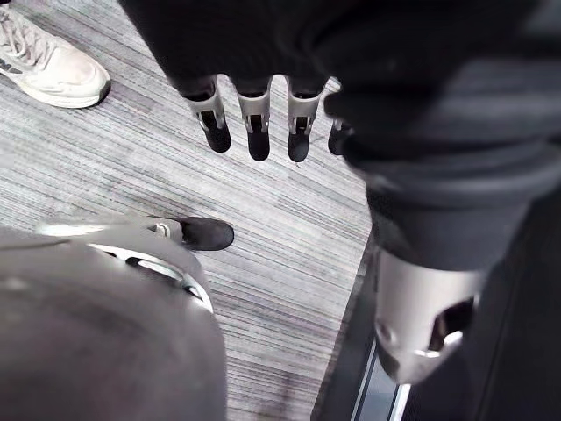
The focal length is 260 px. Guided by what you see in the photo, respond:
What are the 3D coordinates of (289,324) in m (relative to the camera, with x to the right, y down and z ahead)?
(0.003, 0.237, 0.593)

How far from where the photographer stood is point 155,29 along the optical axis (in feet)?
0.24

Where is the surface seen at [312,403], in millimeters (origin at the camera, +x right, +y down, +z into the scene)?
(54, 411, 589)

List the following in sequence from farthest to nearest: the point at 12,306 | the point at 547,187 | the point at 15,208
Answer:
the point at 15,208 > the point at 12,306 > the point at 547,187

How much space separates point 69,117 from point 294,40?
0.60m

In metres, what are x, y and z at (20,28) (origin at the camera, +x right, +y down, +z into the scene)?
(-0.430, -0.305, 0.413)

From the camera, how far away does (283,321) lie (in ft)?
1.93

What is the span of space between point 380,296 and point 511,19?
73 mm

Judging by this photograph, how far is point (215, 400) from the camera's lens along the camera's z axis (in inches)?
5.57

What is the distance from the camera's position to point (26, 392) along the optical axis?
69 millimetres

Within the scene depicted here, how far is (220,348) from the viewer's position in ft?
0.58

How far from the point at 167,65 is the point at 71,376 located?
0.340 ft

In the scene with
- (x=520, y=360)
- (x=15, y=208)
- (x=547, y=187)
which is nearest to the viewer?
(x=547, y=187)

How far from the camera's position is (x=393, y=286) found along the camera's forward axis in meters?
0.08

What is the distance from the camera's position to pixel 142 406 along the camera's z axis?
0.09m

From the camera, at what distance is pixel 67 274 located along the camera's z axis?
11.2cm

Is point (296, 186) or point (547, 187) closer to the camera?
point (547, 187)

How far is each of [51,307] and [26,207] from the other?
53.0 cm

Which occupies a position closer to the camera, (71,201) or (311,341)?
(71,201)

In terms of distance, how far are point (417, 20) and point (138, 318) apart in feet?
0.46

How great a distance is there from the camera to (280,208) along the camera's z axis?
609 mm

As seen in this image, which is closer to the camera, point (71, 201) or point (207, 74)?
point (207, 74)
